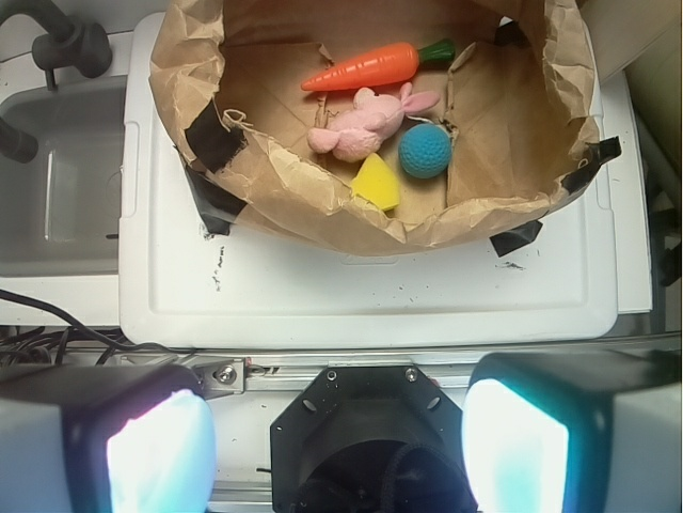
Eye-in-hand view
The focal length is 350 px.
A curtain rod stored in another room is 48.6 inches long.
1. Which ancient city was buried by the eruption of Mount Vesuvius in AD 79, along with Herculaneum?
Pompeii was buried by the eruption along with Herculaneum.
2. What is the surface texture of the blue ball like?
Dimpled, like a golf ball
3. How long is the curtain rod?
The curtain rod is 48.6 inches long.
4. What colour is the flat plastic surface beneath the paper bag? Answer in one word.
White
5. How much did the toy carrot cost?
Can't tell from the photo
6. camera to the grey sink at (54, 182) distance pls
Its depth is about 311mm.
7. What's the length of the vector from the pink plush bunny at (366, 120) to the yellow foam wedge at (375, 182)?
My estimate is 45mm.
